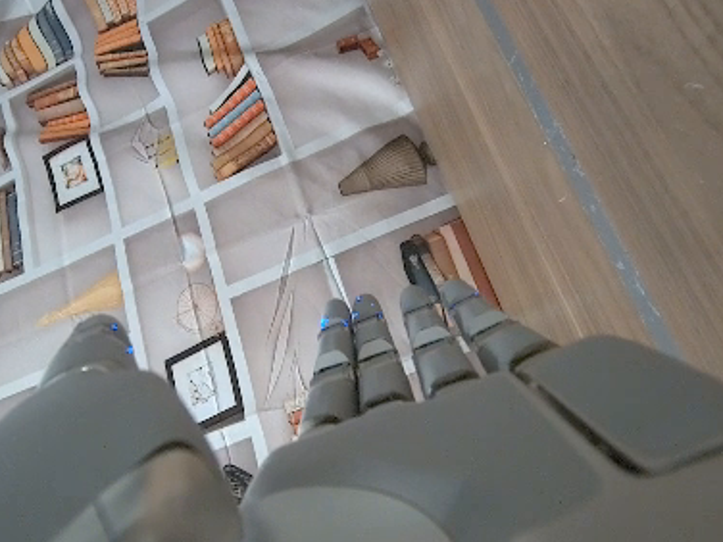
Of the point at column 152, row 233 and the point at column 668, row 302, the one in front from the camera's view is the point at column 668, row 302.
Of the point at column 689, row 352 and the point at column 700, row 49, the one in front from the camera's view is the point at column 700, row 49.
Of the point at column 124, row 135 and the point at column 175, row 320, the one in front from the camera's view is the point at column 175, row 320.
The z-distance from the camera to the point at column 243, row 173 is 635 mm.
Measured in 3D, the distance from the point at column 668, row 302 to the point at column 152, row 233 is 618 mm.
